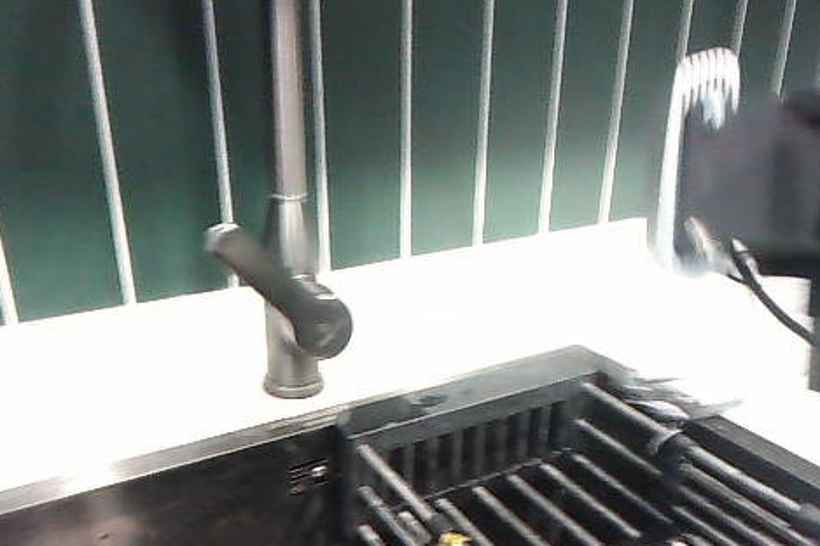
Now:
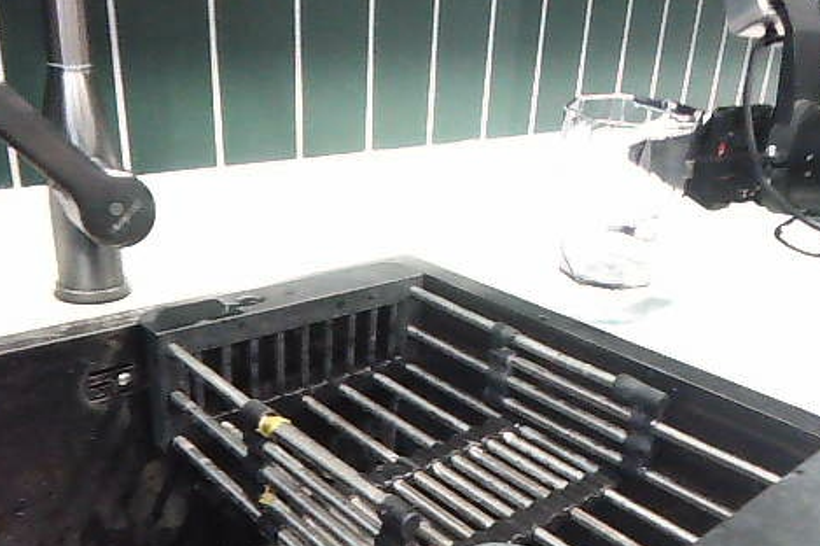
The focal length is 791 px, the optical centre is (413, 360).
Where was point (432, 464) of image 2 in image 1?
out of view
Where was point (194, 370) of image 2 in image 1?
[383, 474]
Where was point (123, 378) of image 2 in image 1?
[318, 471]
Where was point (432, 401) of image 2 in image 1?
[601, 500]
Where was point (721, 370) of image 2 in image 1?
out of view
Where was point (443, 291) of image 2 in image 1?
[616, 390]
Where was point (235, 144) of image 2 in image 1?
[420, 236]
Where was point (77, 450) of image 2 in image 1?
[277, 534]
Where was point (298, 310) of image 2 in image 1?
[475, 410]
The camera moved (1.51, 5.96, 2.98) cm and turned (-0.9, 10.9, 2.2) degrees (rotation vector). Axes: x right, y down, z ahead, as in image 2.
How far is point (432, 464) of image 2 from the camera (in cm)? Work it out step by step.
Same point in image 1: out of view, so can't triangulate
Depth by eye ≈ 48.4 cm
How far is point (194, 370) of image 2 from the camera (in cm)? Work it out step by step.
Same point in image 1: (383, 474)
Lens distortion: small
Without the rotation = (383, 474) rotated by (0.9, -10.9, -2.2) degrees = (234, 468)
Shift in y = 468 − 370 = 98 px
Pixels from centre = 468 − 360 = 108 px
Depth = (focal length × move down − pixels from centre × move ahead) / shift = (791 × 5.96 − 108 × 2.98) / 98 = (4714.36 − 321.84) / 98 = 4392.52 / 98 = 44.8 cm
